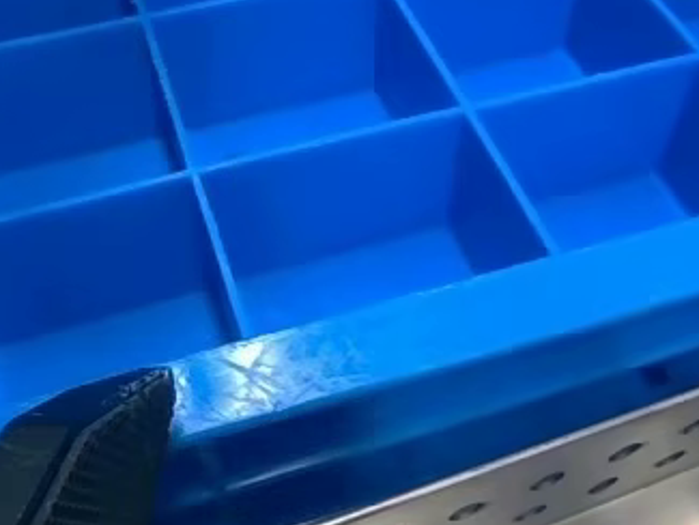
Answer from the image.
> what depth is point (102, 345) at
17.6 centimetres.
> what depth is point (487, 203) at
16.8 centimetres.
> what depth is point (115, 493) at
8.0 centimetres.
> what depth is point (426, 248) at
19.1 centimetres.
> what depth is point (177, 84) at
19.8 centimetres.
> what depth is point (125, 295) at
17.4 centimetres.
